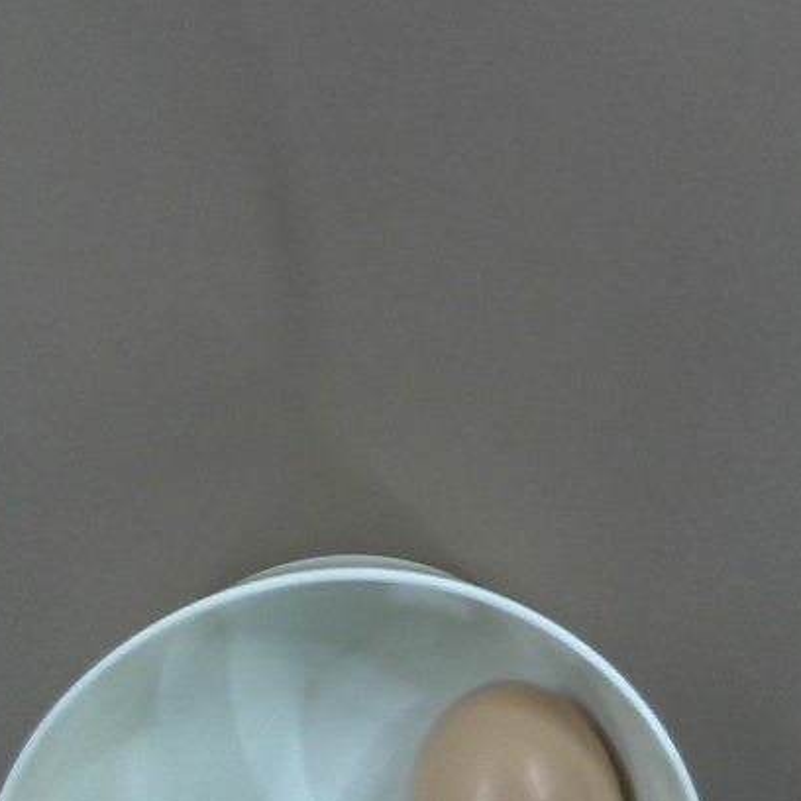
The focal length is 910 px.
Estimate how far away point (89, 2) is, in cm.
17.7
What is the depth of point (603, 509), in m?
0.19
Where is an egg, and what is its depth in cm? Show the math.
Position in the image: (511, 770)
Edge pixels: (417, 762), (613, 762)
Span in the image = 613 - 417 = 196 px
Actual span ~ 3.7 cm
Depth = focal length * actual span / span in the image = 910 * 3.7 / 196 = 17.2 cm
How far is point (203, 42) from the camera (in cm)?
17.8
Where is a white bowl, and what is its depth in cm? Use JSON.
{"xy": [275, 705], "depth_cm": 18.4}
